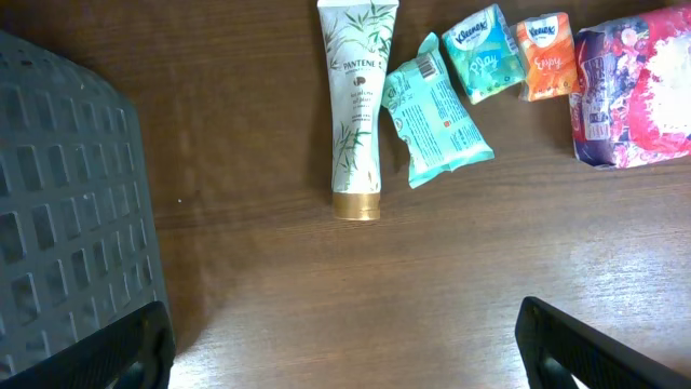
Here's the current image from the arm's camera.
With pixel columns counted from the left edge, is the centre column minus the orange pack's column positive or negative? Negative
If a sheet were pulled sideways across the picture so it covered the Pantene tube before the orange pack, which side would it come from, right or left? Left
